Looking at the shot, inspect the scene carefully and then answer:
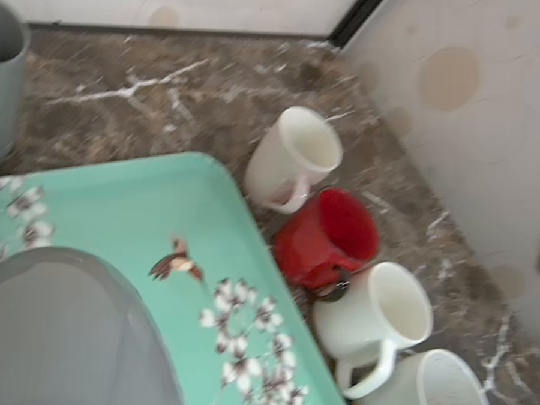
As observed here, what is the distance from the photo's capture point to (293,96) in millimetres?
690

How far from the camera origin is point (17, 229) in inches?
12.73

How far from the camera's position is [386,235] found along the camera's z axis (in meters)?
0.638

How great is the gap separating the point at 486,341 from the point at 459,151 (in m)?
0.328

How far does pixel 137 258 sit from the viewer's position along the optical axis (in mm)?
378

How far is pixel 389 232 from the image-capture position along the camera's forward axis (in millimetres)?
645

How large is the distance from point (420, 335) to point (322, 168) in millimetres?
185

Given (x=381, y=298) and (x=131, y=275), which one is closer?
(x=131, y=275)

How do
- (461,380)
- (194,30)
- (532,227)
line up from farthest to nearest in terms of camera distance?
(532,227) → (194,30) → (461,380)

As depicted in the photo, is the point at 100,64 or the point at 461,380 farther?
the point at 100,64

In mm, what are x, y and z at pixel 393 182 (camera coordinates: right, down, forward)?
(195, -27, 723)

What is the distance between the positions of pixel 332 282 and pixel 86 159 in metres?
0.292

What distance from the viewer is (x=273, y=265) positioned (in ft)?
1.499

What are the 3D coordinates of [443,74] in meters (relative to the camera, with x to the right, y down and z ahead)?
(0.300, -0.212, 0.820)

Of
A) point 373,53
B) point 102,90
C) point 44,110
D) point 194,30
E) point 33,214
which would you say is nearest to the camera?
point 33,214

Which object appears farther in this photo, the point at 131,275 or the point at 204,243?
the point at 204,243

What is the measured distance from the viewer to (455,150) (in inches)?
32.47

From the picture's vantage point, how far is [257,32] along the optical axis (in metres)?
0.739

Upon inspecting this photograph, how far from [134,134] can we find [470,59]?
0.609 m

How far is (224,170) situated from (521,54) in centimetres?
53.9

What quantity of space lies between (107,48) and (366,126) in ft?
1.501

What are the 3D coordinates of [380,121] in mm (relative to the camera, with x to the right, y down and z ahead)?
(192, -135, 805)

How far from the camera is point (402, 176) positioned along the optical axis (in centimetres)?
74.9
